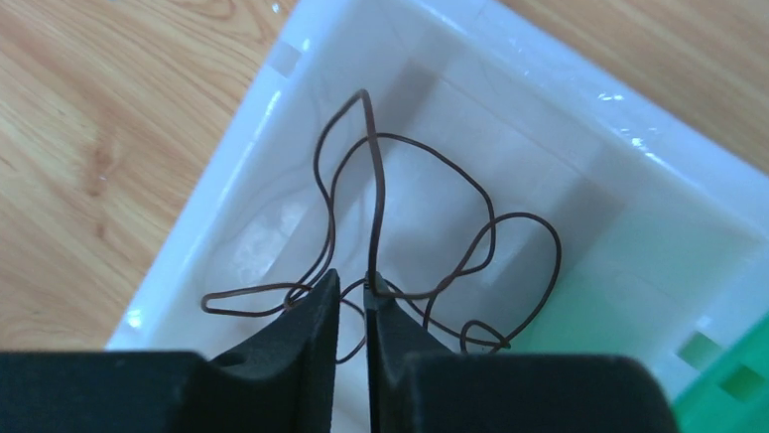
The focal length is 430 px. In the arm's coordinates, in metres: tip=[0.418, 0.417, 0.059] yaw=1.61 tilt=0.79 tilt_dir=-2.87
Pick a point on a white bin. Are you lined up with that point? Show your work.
White bin: at (709, 249)
Where the gripper would land if lowered straight down: (374, 263)
Gap right in the image ≈ 0.092 m
Gap up in the image ≈ 0.019 m
Image right, in the arm's axes = (cos(yaw), sin(yaw)) = (cos(1.61), sin(1.61)) = (-0.039, 0.999)
Image up, in the arm's axes = (-sin(yaw), cos(yaw)) = (-0.999, -0.039)
Move = gap right × image right + gap up × image up = 0.092 × (-0.039, 0.999) + 0.019 × (-0.999, -0.039) = (-0.023, 0.091) m
Goal = tip + move = (0.418, 0.417) + (-0.023, 0.091) = (0.395, 0.508) m
Distance to move = √((-0.023)² + 0.091²) = 0.094 m
Lined up (within 0.02 m)? 0.094 ≥ 0.02, so no
